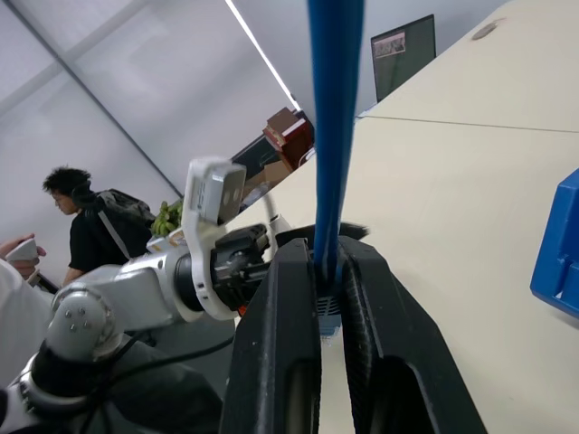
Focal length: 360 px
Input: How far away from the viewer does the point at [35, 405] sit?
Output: Roughly 27.0 cm.
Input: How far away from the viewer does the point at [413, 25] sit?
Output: Roughly 94.0 cm.
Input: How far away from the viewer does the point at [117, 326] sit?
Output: Roughly 28.4 cm.
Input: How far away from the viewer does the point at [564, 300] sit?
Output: Roughly 18.4 cm.
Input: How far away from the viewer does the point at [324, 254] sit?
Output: Roughly 7.9 cm.
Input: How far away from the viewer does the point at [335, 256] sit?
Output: Roughly 8.0 cm.
